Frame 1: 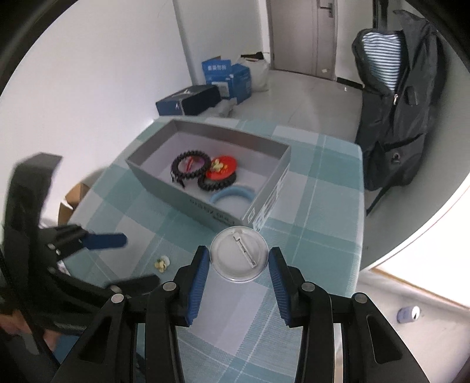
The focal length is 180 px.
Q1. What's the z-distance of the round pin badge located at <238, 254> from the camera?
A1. 122 mm

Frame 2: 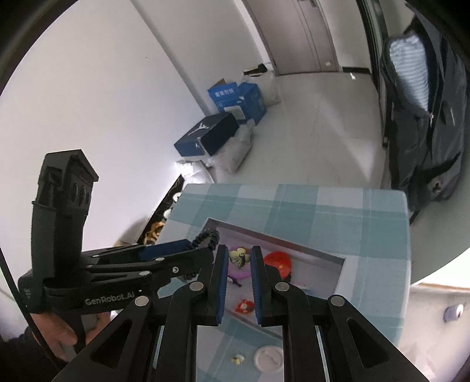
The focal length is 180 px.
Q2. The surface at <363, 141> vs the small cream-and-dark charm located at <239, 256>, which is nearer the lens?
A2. The small cream-and-dark charm located at <239, 256>

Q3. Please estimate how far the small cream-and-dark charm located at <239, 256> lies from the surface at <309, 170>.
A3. 828 mm

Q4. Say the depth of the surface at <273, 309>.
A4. 66 mm

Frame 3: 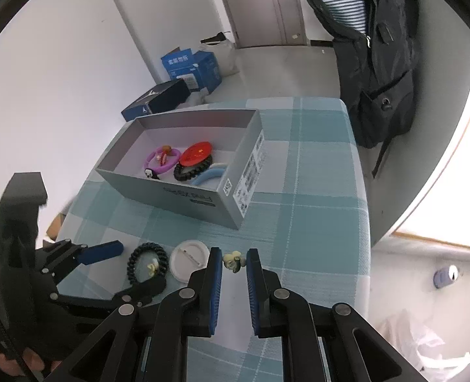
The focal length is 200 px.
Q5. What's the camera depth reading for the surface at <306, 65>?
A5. 1339 mm

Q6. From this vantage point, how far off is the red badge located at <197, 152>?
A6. 230 mm

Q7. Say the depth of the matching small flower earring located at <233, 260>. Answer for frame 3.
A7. 119 mm

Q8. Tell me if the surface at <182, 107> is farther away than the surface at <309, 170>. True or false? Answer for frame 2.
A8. True

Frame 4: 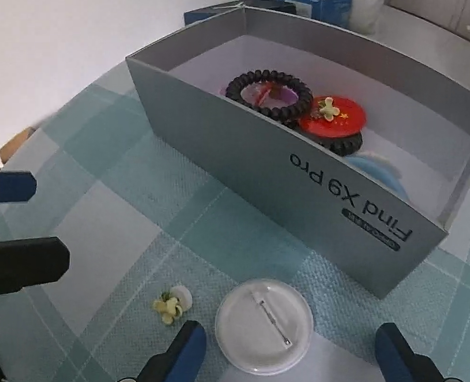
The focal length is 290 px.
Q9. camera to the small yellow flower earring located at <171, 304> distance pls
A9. 116 mm

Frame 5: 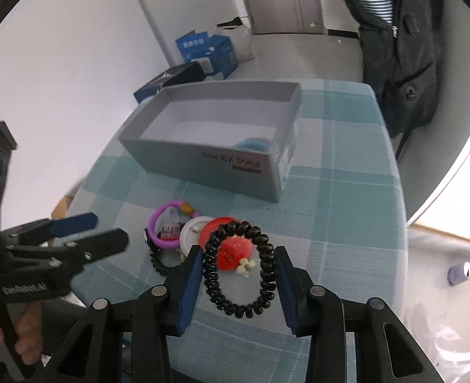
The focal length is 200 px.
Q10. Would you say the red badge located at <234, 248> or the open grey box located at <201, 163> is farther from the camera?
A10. The open grey box

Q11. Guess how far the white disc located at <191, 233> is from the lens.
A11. 160 mm

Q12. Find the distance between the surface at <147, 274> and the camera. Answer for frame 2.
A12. 95 mm

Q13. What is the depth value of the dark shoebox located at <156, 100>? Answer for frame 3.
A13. 910 mm

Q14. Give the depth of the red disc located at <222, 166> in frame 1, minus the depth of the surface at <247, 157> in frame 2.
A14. -856 mm

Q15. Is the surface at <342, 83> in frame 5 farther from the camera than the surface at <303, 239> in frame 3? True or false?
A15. True

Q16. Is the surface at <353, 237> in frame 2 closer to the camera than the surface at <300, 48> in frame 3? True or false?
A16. True

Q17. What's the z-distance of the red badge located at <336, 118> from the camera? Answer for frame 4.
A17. 161 mm

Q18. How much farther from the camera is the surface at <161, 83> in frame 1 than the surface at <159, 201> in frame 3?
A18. 700 mm

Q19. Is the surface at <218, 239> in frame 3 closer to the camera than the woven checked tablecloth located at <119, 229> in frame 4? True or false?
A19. False

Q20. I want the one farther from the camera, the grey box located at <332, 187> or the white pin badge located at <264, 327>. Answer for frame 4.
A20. The white pin badge

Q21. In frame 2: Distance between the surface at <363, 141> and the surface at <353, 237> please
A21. 909 mm

